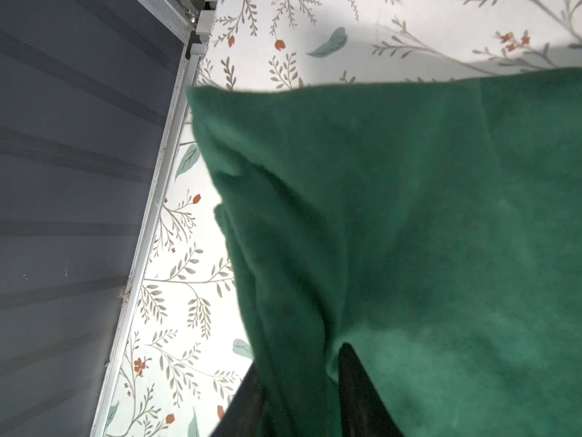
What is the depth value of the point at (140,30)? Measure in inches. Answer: around 9.4 inches
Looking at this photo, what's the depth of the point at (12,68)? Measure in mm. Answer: around 177 millimeters
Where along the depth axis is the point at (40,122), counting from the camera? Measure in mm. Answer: around 195 millimeters
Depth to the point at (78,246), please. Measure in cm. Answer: around 24.0 centimeters
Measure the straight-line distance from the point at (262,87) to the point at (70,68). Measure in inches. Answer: around 6.1 inches
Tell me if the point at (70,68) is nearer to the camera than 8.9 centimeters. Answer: no
